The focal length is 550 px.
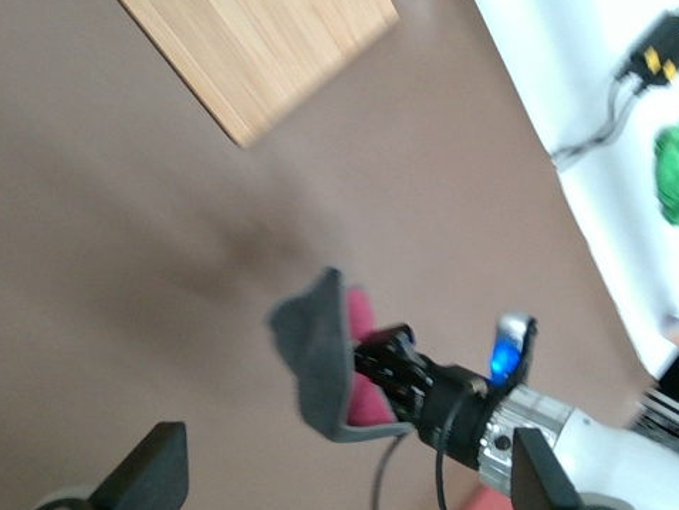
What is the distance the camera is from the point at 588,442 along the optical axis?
37.3 centimetres

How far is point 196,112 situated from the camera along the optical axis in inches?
22.49

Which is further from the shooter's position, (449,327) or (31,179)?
(449,327)

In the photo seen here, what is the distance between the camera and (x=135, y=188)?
567mm

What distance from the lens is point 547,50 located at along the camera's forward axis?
2.503ft

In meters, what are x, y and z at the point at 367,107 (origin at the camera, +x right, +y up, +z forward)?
(0.034, 0.177, 0.658)

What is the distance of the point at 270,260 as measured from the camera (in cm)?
66.0

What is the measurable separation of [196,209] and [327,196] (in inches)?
6.12

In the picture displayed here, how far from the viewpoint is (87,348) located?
593 mm

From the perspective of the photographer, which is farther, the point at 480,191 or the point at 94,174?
the point at 480,191

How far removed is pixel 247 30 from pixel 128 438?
463 mm

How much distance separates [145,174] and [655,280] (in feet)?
3.24

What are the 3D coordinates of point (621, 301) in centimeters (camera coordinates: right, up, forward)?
(55.3, -9.2, 103.5)

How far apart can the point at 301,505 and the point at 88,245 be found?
47.4 centimetres

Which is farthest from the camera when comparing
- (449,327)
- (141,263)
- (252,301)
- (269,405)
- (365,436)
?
(449,327)

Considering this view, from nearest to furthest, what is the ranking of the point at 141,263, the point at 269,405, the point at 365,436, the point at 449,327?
1. the point at 365,436
2. the point at 141,263
3. the point at 269,405
4. the point at 449,327

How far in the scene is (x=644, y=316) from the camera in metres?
1.09

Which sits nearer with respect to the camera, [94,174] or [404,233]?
[94,174]

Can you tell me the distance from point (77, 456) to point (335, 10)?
0.56 metres

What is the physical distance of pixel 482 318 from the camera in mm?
861

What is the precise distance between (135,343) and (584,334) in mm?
787

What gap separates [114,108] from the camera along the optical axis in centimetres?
53.6

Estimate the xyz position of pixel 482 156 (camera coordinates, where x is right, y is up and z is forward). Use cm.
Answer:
(20.3, 13.9, 76.5)
